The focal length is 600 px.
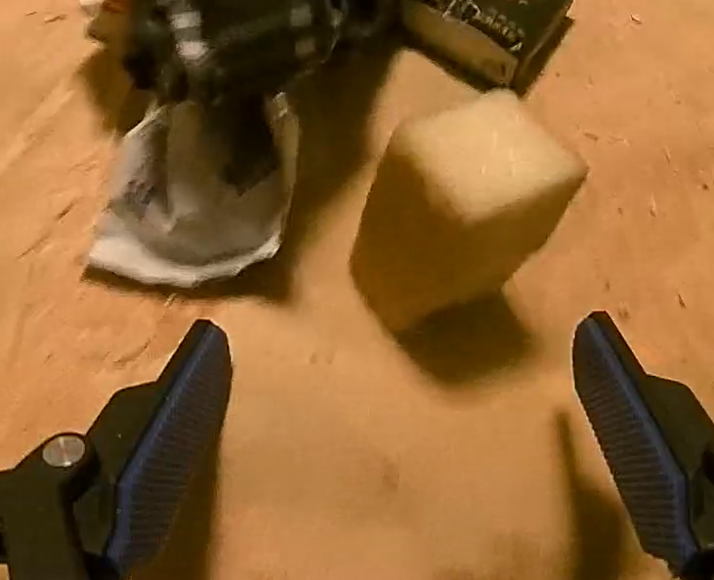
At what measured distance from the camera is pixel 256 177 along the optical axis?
0.122 metres

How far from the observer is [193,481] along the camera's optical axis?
109 millimetres

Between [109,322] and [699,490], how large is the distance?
4.64 inches

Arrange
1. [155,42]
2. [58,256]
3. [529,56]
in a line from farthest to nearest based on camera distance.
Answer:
1. [529,56]
2. [58,256]
3. [155,42]

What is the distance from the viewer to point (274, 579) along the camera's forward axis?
0.331 ft

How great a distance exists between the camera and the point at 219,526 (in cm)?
10.5

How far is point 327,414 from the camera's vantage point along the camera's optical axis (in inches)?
4.66

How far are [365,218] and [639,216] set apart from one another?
0.082 meters

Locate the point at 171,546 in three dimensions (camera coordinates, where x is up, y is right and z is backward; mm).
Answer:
(-50, -35, -103)

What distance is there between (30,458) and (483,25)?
162mm

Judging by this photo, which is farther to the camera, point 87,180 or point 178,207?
point 87,180

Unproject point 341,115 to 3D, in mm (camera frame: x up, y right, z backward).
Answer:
(49, -5, -165)

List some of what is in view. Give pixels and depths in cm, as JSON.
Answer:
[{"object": "black packet", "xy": [491, 6], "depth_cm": 16.9}, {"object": "white wrapper", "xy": [193, 201], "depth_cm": 12.4}, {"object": "yellow foam block", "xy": [464, 211], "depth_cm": 9.8}]

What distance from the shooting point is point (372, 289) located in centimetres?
13.3

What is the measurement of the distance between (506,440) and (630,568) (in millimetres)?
39

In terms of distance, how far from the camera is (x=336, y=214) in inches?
5.81

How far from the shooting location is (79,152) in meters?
0.153

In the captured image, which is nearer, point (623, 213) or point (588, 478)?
point (588, 478)
